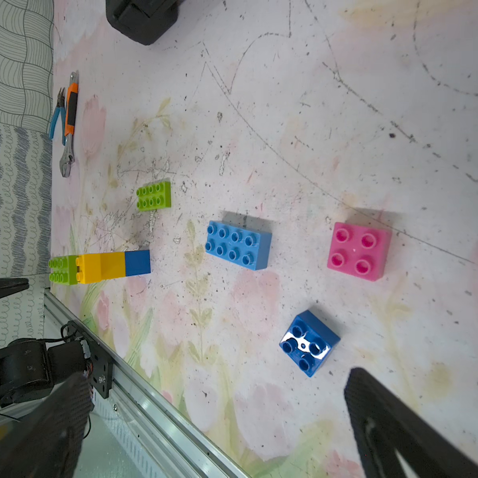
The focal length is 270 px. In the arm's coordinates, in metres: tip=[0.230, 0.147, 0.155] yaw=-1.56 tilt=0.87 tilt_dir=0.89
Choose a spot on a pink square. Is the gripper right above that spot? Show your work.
Pink square: pixel (358, 251)
Where the gripper would land: (346, 313)
Error right in the picture ≈ 0.014 m
Error up in the picture ≈ 0.045 m
Picture right, in the arm's axes = (cos(yaw), sin(yaw)) = (cos(-1.56), sin(-1.56)) = (0.011, -1.000)
Picture up, in the arm's axes = (-sin(yaw), cos(yaw)) = (1.000, 0.011)
Move = error right × picture right + error up × picture up = 0.014 × (0.011, -1.000) + 0.045 × (1.000, 0.011) = (0.045, -0.014) m
Goal = tip + move = (0.230, 0.147) + (0.045, -0.014) = (0.275, 0.133) m
Distance to move = √(0.045² + (-0.014)²) = 0.047 m
Lined up (within 0.02 m)? 0.047 ≥ 0.02, so no
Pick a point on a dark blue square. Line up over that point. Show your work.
Dark blue square: pixel (310, 343)
Where the gripper would land: (346, 313)
Error right in the picture ≈ -0.019 m
Error up in the picture ≈ -0.020 m
Picture right, in the arm's axes = (cos(yaw), sin(yaw)) = (cos(-1.56), sin(-1.56)) = (0.011, -1.000)
Picture up, in the arm's axes = (-sin(yaw), cos(yaw)) = (1.000, 0.011)
Move = error right × picture right + error up × picture up = -0.019 × (0.011, -1.000) + (-0.020) × (1.000, 0.011) = (-0.020, 0.019) m
Goal = tip + move = (0.230, 0.147) + (-0.020, 0.019) = (0.210, 0.166) m
Distance to move = √((-0.020)² + 0.019²) = 0.028 m
Already lined up (within 0.02 m)? 0.028 ≥ 0.02, so no
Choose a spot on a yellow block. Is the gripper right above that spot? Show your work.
Yellow block: pixel (101, 267)
Where the gripper would land: (346, 313)
Error right in the picture ≈ -0.250 m
Error up in the picture ≈ 0.024 m
Picture right, in the arm's axes = (cos(yaw), sin(yaw)) = (cos(-1.56), sin(-1.56)) = (0.011, -1.000)
Picture up, in the arm's axes = (-sin(yaw), cos(yaw)) = (1.000, 0.011)
Move = error right × picture right + error up × picture up = -0.250 × (0.011, -1.000) + 0.024 × (1.000, 0.011) = (0.021, 0.250) m
Goal = tip + move = (0.230, 0.147) + (0.021, 0.250) = (0.251, 0.397) m
Distance to move = √(0.021² + 0.250²) = 0.251 m
Lined up (within 0.02 m)? 0.251 ≥ 0.02, so no
